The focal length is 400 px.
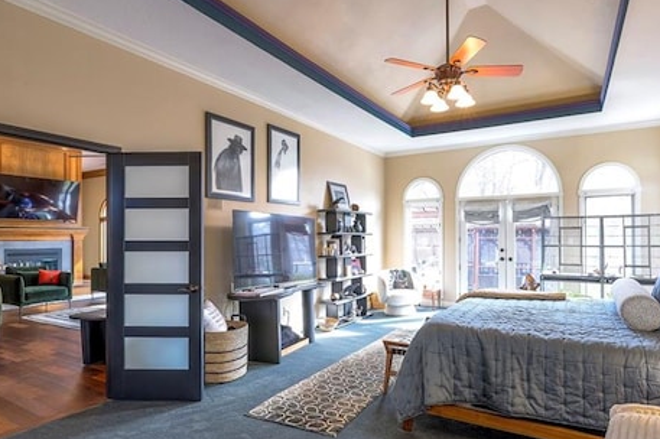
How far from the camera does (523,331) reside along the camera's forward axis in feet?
8.08

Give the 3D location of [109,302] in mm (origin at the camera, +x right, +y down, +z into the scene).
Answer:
(-1856, 711, 3546)

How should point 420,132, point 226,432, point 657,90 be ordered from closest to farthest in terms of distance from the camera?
1. point 226,432
2. point 657,90
3. point 420,132

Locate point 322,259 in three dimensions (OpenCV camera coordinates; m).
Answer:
(-0.09, 0.60, 5.99)

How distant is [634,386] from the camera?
204 cm

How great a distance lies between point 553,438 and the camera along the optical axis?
2247 millimetres

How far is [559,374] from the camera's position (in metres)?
2.24

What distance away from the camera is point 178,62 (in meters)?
4.03

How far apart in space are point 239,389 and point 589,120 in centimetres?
566

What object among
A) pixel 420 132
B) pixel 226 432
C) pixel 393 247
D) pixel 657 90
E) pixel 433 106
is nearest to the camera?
pixel 226 432

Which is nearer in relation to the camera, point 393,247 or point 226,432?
point 226,432

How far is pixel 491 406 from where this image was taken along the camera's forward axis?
2.41 metres

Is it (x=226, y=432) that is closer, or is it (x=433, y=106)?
(x=226, y=432)

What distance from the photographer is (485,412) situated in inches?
96.9

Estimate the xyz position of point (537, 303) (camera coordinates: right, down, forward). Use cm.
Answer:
(184, 75, 336)

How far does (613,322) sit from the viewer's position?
264 cm

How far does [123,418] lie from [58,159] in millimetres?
6188

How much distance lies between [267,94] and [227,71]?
675 mm

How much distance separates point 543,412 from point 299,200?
13.0 ft

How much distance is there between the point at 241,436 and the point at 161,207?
1.98 meters

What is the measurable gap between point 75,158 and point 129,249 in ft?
18.1

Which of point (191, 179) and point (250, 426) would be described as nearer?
point (250, 426)

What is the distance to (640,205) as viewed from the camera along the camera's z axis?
5400 mm
